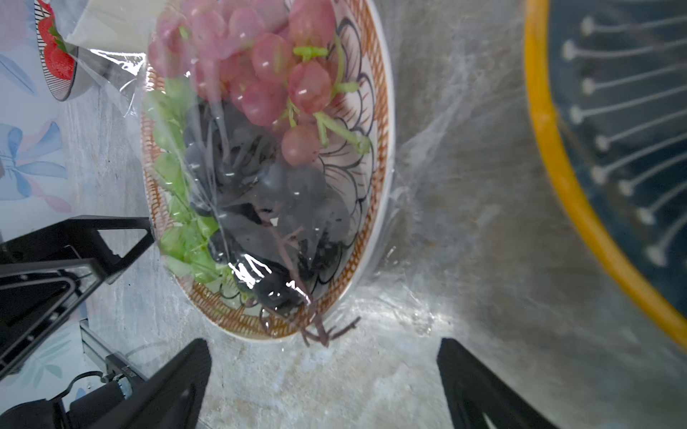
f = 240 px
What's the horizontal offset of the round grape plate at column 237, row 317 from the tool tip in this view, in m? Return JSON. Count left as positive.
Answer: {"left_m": 0.058}
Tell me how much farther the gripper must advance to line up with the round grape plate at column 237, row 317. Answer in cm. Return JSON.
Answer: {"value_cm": 4.5}
